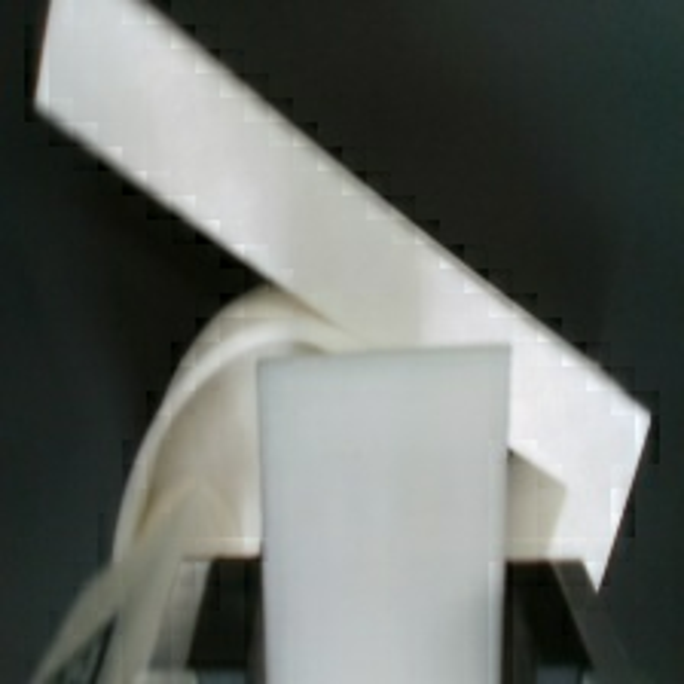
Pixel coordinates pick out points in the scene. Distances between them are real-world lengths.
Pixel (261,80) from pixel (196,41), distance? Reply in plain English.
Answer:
The Euclidean distance from pixel (261,80) to pixel (196,41) measures 19 mm.
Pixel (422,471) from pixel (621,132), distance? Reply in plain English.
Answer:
The Euclidean distance from pixel (422,471) to pixel (621,132) measures 124 mm.
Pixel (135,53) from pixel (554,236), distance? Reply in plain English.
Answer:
The Euclidean distance from pixel (135,53) to pixel (554,236) measures 131 mm.
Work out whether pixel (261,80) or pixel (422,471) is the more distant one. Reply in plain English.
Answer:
Of pixel (261,80) and pixel (422,471), the one sitting further away is pixel (261,80).
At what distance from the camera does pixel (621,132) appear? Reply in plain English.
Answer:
From where the picture was taken, pixel (621,132) is about 160 mm away.
